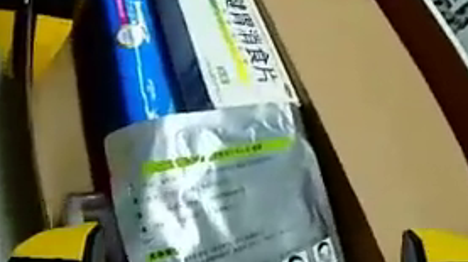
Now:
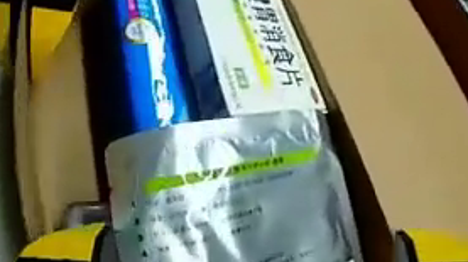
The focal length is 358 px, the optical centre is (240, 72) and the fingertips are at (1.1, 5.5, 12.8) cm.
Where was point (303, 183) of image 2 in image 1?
[280, 167]
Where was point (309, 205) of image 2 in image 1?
[286, 187]
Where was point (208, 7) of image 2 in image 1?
[191, 13]
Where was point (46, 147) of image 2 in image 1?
[44, 141]
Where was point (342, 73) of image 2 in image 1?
[313, 72]
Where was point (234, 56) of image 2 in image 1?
[215, 56]
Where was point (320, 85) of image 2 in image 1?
[293, 81]
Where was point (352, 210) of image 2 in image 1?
[326, 192]
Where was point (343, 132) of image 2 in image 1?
[316, 124]
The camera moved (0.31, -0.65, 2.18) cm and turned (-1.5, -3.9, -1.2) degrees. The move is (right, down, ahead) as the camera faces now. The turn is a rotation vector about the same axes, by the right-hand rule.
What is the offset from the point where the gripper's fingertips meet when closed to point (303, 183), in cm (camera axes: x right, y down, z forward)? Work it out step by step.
Same point in image 1: (280, 167)
Lens distortion: too large to triangulate
Depth by eye ≈ 16.2 cm
Right of the camera ≈ 3.0 cm
Down from the camera ≈ 5.2 cm
From the fingertips = (right, down, depth) − fingertips = (3.0, 5.2, 16.2) − (1.1, 5.5, 12.8) = (1.9, -0.3, 3.4) cm
Between the fingers? no
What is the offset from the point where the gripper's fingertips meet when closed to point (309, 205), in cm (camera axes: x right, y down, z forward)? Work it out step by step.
Same point in image 1: (286, 187)
Lens distortion: too large to triangulate
Depth by eye ≈ 16.0 cm
Right of the camera ≈ 3.3 cm
Down from the camera ≈ 6.3 cm
From the fingertips = (right, down, depth) − fingertips = (3.3, 6.3, 16.0) − (1.1, 5.5, 12.8) = (2.2, 0.8, 3.2) cm
Between the fingers? no
